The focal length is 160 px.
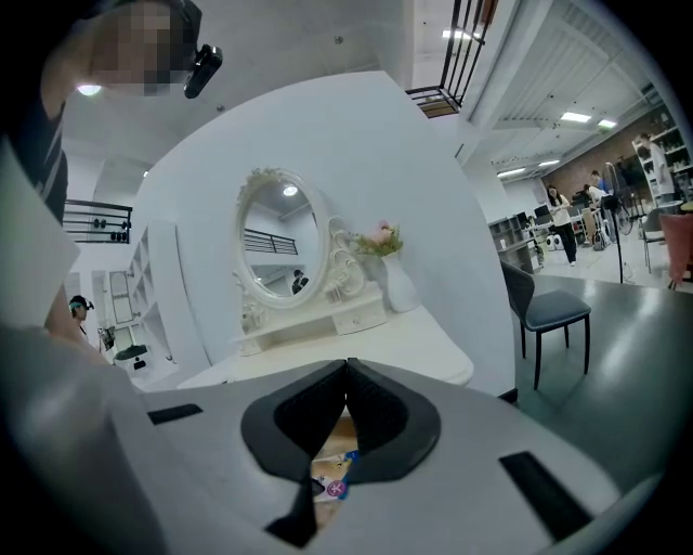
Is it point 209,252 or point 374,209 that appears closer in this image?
point 374,209

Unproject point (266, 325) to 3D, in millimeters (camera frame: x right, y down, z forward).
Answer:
(-381, 223, 711)

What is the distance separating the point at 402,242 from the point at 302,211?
0.457 metres

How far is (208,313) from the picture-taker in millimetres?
890

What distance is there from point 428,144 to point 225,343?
1.536 m

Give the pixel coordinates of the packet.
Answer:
(330, 480)

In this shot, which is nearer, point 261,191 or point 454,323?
point 454,323

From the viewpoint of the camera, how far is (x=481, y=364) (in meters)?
0.550

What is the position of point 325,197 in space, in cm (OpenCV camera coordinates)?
(-9.5, -34.3, 65.3)

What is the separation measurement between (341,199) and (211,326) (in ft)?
3.705

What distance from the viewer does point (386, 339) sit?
378 millimetres

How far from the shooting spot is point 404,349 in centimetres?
29.8

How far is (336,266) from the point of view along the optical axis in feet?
2.037

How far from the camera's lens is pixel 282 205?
71.6 cm

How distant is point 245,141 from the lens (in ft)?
2.457

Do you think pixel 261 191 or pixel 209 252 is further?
pixel 209 252

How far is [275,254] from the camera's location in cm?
73.9

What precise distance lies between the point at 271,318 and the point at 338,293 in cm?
37.0
